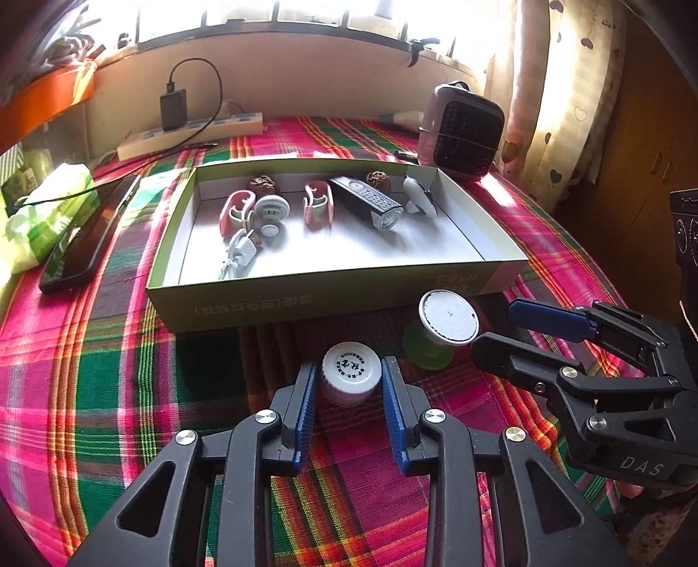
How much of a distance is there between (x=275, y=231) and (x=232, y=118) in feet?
1.050

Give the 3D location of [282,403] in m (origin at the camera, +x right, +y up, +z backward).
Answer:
(-0.023, -0.038, -0.087)

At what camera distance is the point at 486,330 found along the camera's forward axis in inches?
6.56

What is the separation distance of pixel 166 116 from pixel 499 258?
49.1 centimetres

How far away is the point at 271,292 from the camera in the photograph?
120mm

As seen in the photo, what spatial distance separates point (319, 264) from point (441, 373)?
0.102 metres

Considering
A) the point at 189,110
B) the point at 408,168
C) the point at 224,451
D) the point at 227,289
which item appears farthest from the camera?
the point at 189,110

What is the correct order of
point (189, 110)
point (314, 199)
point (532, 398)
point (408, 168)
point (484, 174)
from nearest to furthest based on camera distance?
point (532, 398), point (314, 199), point (408, 168), point (484, 174), point (189, 110)

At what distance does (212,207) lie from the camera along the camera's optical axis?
0.660 feet

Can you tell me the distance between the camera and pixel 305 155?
30.4 centimetres

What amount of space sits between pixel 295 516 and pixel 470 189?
15.67 inches

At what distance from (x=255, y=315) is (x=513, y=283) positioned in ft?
0.683

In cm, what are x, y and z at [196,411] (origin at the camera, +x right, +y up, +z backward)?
(-7.2, -5.5, -10.4)

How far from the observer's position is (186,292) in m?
0.105

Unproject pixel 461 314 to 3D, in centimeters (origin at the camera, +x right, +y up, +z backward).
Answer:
(5.8, -0.9, -12.9)

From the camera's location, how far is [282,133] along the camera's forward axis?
1.223ft

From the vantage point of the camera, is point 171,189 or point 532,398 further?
point 171,189

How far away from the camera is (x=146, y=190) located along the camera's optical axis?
21.5 cm

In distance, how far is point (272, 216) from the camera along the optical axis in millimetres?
183

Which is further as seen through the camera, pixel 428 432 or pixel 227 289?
pixel 227 289

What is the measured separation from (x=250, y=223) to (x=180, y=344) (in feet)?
0.312

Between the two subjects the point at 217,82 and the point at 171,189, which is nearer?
the point at 171,189

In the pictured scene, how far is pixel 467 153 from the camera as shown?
302 mm
